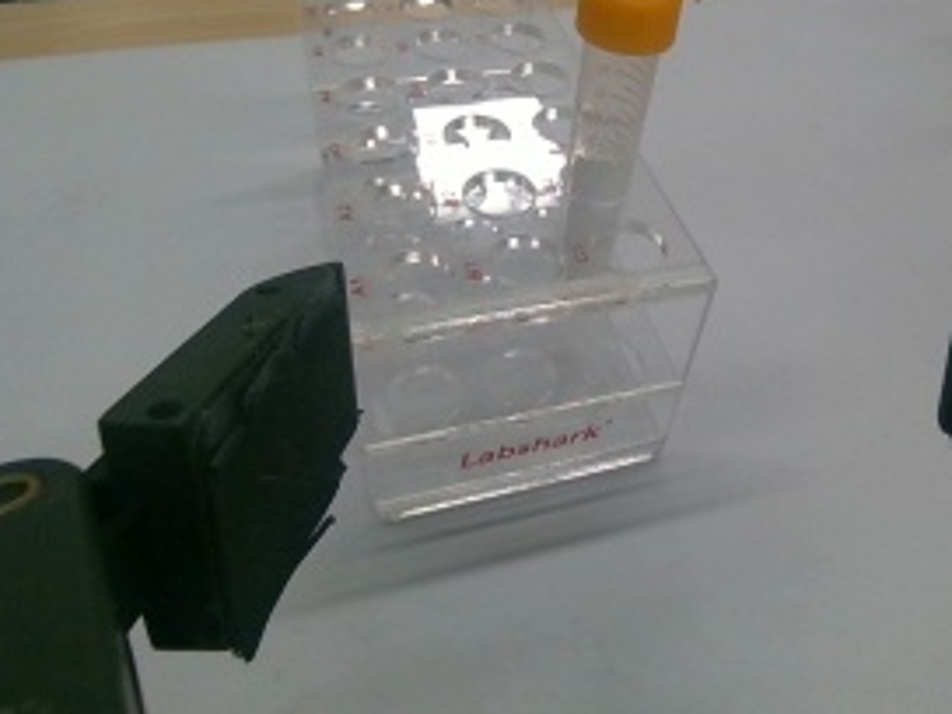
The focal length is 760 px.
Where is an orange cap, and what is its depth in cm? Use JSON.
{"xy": [628, 5], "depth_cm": 14.6}
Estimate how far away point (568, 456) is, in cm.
20.2
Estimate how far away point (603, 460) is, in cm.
20.8
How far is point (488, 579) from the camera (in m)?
0.188
